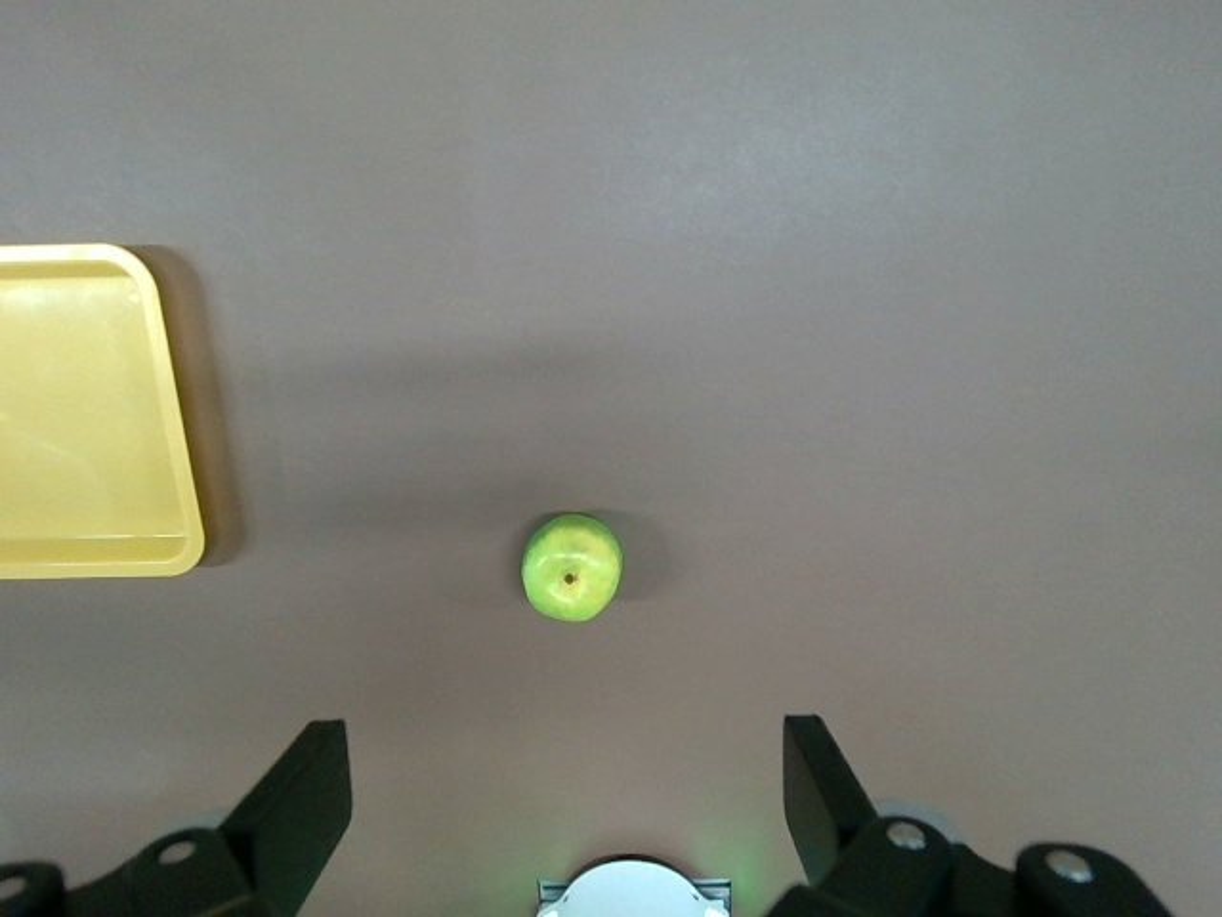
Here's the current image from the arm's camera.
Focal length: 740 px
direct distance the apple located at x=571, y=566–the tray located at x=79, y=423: 42.2 cm
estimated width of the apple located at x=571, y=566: 7.5 cm
